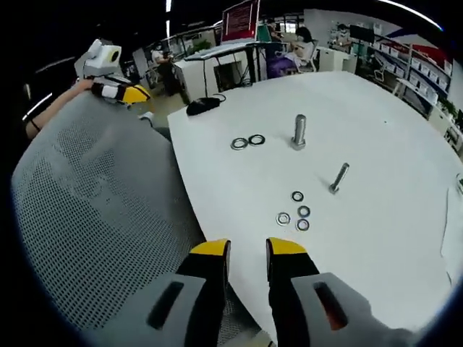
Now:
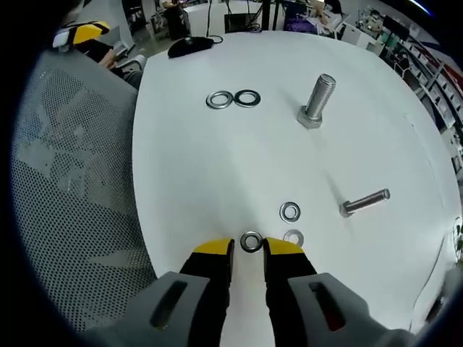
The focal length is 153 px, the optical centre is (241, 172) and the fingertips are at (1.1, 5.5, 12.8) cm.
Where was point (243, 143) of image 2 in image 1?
[260, 166]
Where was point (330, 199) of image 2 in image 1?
[320, 186]
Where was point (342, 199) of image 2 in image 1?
[329, 183]
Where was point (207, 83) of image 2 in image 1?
[225, 133]
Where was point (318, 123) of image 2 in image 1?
[303, 145]
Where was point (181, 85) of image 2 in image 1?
[208, 137]
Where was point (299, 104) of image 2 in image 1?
[289, 136]
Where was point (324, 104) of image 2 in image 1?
[303, 133]
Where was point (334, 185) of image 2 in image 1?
[321, 177]
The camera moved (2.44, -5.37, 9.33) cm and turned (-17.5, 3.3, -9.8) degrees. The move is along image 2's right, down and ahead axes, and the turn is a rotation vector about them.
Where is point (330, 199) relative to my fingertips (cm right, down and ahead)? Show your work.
In image 1: (320, 186)
Lens distortion: noticeable, but triangulation still works here
Without the rotation = (320, 186) rotated by (17.5, -3.3, 9.8) degrees = (310, 152)
Disparity in y = 152 - 199 = -47 px
Pixels from centre = 152 - 172 = -20 px
Depth = (focal length * move down - pixels from centre * move ahead) / disparity = (153 * (-5.37) - (-20) * 9.33) / (-47) = (-821.61 - (-186.6)) / (-47) = -635.01 / (-47) = 13.5 cm
Right of the camera ≈ 9.0 cm
Down from the camera ≈ 2.8 cm
Offset = (right, down, depth) - fingertips = (9.0, 2.8, 13.5) - (1.1, 5.5, 12.8) = (7.9, -2.7, 0.7) cm
Between the fingers? no
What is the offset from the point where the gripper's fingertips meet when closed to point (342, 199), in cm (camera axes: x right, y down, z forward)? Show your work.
In image 1: (329, 183)
Lens distortion: noticeable, but triangulation still works here
Without the rotation = (329, 183) rotated by (17.5, -3.3, 9.8) degrees = (319, 150)
Disparity in y = 150 - 199 = -49 px
Pixels from centre = 150 - 172 = -22 px
Depth = (focal length * move down - pixels from centre * move ahead) / disparity = (153 * (-5.37) - (-22) * 9.33) / (-49) = (-821.61 - (-205.26)) / (-49) = -616.35 / (-49) = 12.6 cm
Right of the camera ≈ 10.0 cm
Down from the camera ≈ 2.8 cm
Offset = (right, down, depth) - fingertips = (10.0, 2.8, 12.6) - (1.1, 5.5, 12.8) = (8.9, -2.7, -0.2) cm
Between the fingers? no
